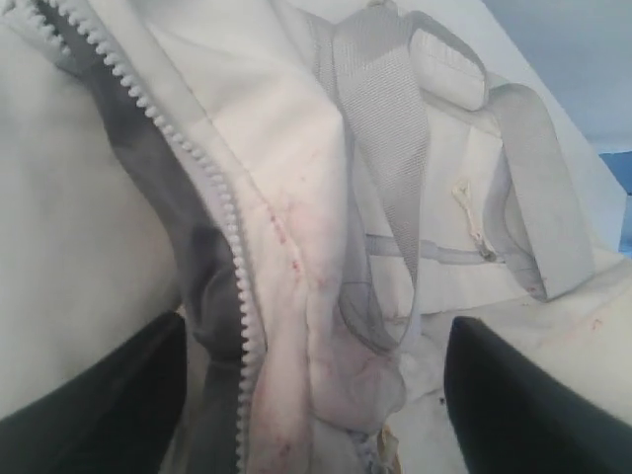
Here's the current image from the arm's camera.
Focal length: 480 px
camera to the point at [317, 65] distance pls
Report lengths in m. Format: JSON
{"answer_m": 0.221}
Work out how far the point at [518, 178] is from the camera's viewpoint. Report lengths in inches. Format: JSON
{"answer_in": 14.4}
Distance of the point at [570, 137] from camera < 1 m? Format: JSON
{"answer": true}
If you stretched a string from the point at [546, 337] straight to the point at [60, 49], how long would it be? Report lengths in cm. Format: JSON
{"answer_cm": 33.1}
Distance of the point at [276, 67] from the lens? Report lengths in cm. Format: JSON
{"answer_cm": 16.7}
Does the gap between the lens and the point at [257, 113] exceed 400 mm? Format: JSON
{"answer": false}
